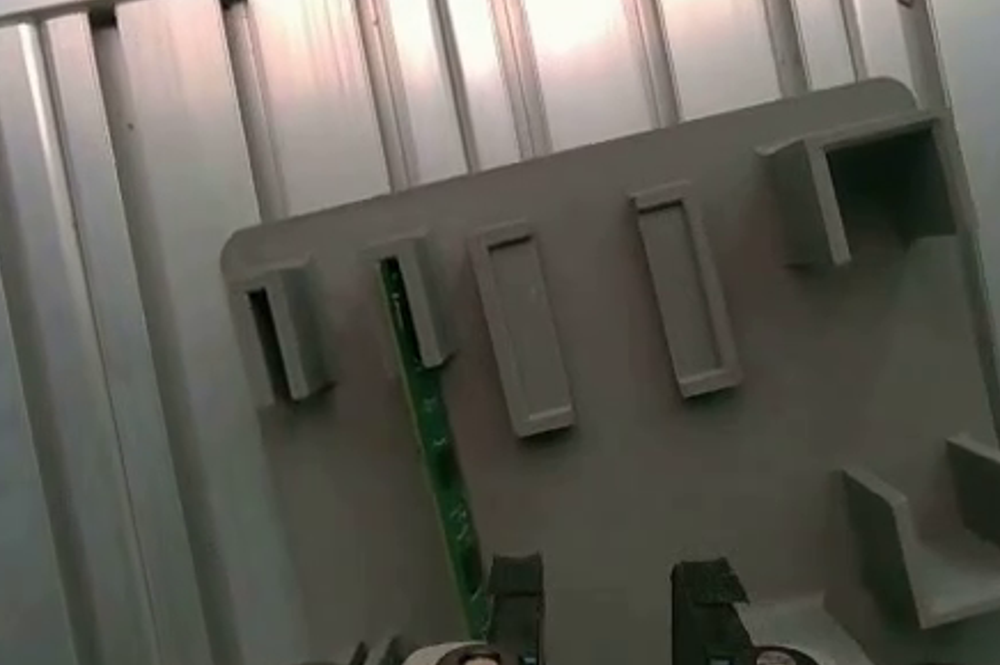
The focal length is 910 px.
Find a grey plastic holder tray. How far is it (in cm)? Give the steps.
Location: (700, 340)
Edge pixels: (291, 547), (984, 380)
Size in pixels = √((984 − 291)² + (547 − 380)²) = 713 px
Actual size ≈ 20.7 cm
Distance = focal length × actual size / size in pixels = 910 × 20.7 / 713 = 26.4 cm
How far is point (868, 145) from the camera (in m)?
0.256
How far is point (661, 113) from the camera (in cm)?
27.1
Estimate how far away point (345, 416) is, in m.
0.263
